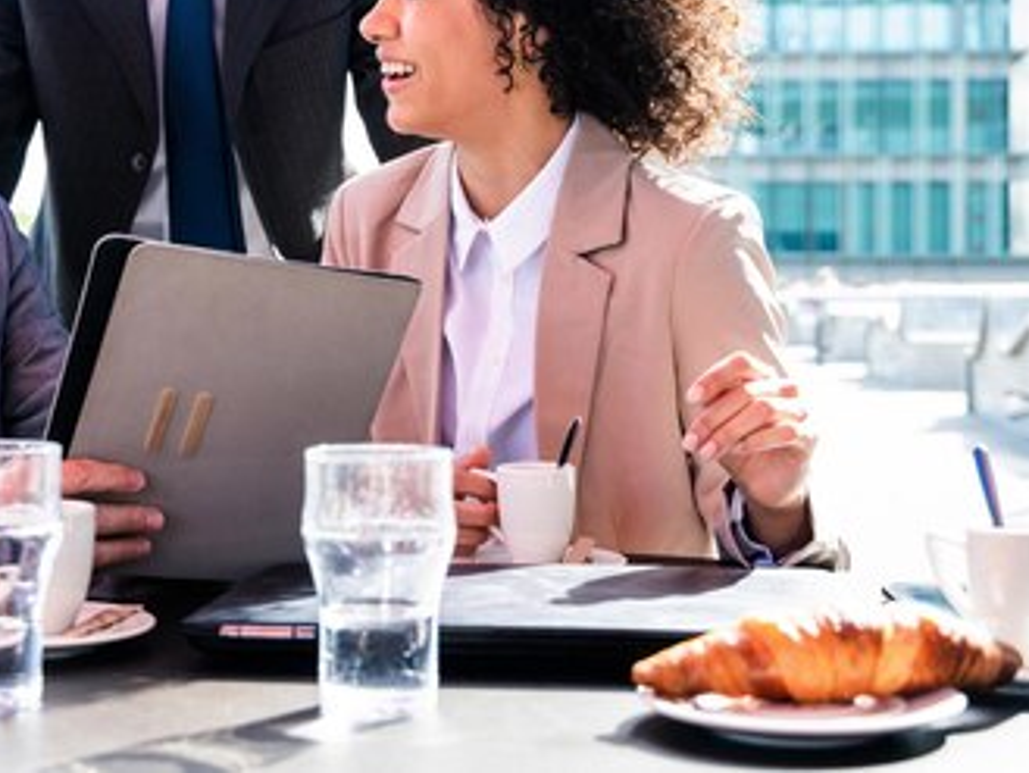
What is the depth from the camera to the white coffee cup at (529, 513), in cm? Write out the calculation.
Edges: (534, 461), (534, 565)
Actual size across the view ≈ 8.8 cm
Apparent size = 565 - 461 = 104 px
Focal length ≈ 2210 px
Distance from the camera = focal length × actual size / apparent size = 2210 × 8.8 / 104 = 187.0 cm
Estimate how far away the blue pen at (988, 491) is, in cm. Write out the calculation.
Edges: (978, 444), (999, 527)
Actual size across the view ≈ 6.3 cm
Apparent size = √((999 - 978)² + (527 - 444)²) = 86 px
Distance from the camera = focal length × actual size / apparent size = 2210 × 6.3 / 86 = 161.9 cm
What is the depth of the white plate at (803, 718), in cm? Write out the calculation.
Edges: (648, 710), (969, 706)
Actual size across the view ≈ 18.7 cm
Apparent size = √((969 - 648)² + (710 - 706)²) = 321 px
Distance from the camera = focal length × actual size / apparent size = 2210 × 18.7 / 321 = 128.7 cm
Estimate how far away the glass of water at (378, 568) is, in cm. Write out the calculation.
Edges: (378, 444), (378, 724)
Actual size across the view ≈ 17.4 cm
Apparent size = 724 - 444 = 280 px
Distance from the camera = focal length × actual size / apparent size = 2210 × 17.4 / 280 = 137.3 cm
